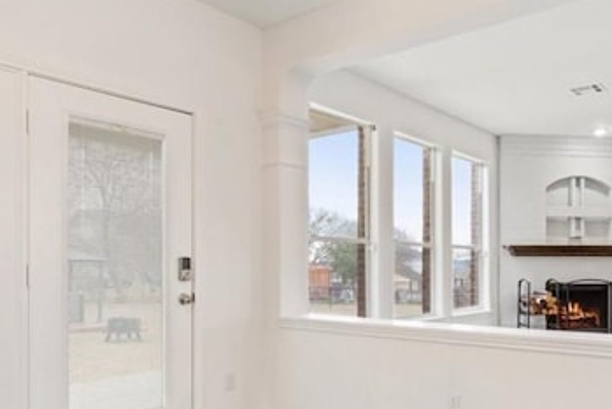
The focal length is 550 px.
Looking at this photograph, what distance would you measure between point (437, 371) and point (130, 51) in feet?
8.04

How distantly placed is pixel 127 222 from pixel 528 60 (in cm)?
316

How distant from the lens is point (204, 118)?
3671 mm

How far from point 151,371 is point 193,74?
1787mm

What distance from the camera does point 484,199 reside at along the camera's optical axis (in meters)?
6.88

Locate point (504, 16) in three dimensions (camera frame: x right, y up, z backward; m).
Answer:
(1.04, 0.98, -2.85)

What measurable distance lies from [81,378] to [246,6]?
2388 mm

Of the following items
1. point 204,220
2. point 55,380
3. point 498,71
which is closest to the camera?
point 55,380

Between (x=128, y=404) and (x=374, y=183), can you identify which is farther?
(x=374, y=183)

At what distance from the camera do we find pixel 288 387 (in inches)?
145

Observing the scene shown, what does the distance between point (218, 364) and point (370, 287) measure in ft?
6.23

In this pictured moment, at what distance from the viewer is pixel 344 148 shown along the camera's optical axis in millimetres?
5112

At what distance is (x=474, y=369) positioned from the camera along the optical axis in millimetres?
2734

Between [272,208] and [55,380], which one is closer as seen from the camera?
[55,380]

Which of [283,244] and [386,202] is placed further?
[386,202]

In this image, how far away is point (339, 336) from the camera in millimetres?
3417

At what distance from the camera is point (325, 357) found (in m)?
3.49

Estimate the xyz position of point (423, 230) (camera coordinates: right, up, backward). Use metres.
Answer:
(1.28, -0.28, -5.88)

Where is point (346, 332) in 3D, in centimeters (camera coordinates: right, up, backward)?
(25, -79, -337)

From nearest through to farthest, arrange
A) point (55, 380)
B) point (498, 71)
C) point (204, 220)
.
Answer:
1. point (55, 380)
2. point (204, 220)
3. point (498, 71)

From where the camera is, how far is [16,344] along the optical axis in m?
2.84

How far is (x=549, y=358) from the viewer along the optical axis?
2.44 m

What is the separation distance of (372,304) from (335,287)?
44 cm
